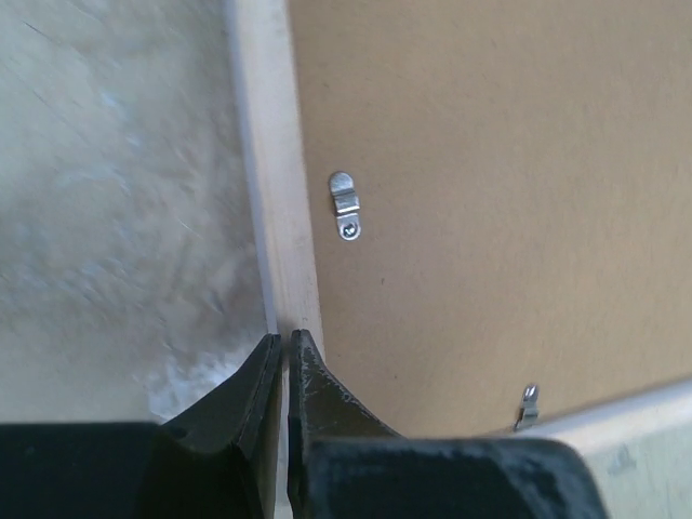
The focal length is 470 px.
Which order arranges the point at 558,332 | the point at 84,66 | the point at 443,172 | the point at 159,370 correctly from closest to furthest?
the point at 84,66 → the point at 159,370 → the point at 443,172 → the point at 558,332

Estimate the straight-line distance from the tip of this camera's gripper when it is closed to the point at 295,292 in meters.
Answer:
0.020

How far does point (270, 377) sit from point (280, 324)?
5.9 centimetres

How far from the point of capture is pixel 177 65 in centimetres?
14.0

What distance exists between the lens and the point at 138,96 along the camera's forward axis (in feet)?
0.453

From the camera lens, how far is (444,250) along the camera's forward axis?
182 millimetres

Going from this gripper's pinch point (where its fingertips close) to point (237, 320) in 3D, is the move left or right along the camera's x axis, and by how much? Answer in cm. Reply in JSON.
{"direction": "left", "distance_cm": 2.1}

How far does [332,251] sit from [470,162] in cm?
6.3

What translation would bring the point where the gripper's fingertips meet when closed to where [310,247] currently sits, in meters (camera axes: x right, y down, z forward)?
(0.006, -0.031, 0.014)

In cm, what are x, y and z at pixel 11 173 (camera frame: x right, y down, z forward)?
(-9.9, -2.5, 12.9)

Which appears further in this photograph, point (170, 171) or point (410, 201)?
point (410, 201)

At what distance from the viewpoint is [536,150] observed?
7.39 inches

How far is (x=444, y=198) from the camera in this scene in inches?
7.01

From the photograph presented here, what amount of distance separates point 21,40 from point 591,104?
7.95 inches

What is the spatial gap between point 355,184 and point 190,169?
0.056 metres

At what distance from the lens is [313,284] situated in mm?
164

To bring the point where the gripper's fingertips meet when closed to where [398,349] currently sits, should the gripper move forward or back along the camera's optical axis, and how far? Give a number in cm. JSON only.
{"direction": "forward", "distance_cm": 3.6}

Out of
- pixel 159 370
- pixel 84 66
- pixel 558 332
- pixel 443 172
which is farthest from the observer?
pixel 558 332

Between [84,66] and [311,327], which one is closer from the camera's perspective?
[84,66]

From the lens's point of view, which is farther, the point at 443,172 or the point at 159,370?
the point at 443,172

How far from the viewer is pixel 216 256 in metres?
0.156

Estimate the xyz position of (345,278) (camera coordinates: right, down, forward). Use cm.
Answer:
(-0.1, 0.7, 17.0)

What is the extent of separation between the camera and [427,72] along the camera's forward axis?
0.167 m

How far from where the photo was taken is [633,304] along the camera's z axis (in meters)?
0.222

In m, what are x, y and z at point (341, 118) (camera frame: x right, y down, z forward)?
(-0.002, -0.048, 0.159)

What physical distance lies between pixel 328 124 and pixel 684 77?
0.159 metres

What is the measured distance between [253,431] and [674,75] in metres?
0.225
